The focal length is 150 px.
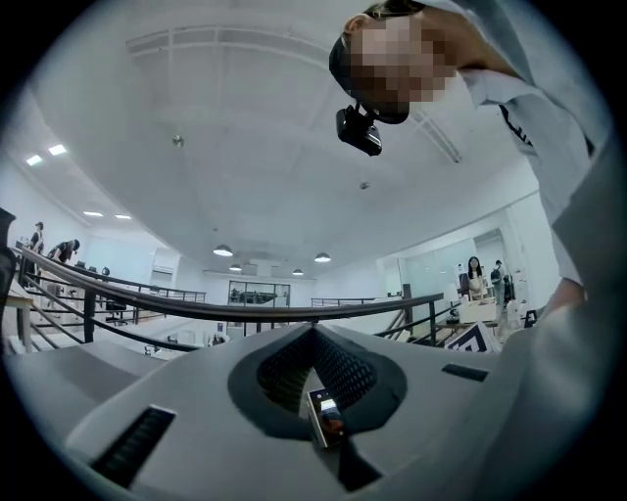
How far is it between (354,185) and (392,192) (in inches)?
40.79

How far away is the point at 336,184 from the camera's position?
3.20 meters

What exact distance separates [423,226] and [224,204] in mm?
5012

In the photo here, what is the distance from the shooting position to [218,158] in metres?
2.34

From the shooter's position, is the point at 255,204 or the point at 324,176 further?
the point at 255,204

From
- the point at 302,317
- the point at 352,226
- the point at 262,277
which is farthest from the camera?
the point at 262,277

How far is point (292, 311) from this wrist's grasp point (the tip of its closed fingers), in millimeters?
699

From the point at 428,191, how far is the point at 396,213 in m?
0.95

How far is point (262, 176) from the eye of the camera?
2.94m

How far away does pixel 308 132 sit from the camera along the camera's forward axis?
2.04 metres

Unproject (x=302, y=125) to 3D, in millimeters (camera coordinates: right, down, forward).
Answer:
(-176, -1967, 1920)

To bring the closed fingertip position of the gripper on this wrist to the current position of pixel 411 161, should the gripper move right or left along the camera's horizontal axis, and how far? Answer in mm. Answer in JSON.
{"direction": "right", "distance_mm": 1966}

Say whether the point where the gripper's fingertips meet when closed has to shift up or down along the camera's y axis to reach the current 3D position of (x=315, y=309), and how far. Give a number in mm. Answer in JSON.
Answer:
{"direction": "down", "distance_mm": 285}

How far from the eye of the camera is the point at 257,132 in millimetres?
1981

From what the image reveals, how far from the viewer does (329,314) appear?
2.666 feet

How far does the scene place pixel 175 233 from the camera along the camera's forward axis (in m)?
3.23

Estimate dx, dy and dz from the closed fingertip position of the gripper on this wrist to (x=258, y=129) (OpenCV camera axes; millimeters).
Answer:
(-909, -2024, 1821)

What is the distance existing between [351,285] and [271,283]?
3565 millimetres

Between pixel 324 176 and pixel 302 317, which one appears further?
pixel 324 176

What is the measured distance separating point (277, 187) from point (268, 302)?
506.4cm

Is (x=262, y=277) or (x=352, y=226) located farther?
(x=262, y=277)

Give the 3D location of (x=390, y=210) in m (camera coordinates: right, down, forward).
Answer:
(1.991, -1.015, 3.502)

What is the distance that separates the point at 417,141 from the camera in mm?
1928

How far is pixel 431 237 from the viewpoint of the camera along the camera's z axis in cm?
258.3

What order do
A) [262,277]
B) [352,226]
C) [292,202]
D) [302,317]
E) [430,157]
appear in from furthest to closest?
[262,277] > [352,226] > [292,202] > [430,157] > [302,317]

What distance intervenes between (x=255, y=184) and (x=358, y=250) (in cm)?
350.3

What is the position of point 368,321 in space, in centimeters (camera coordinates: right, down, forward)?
(110.2, 142.7, 266.7)
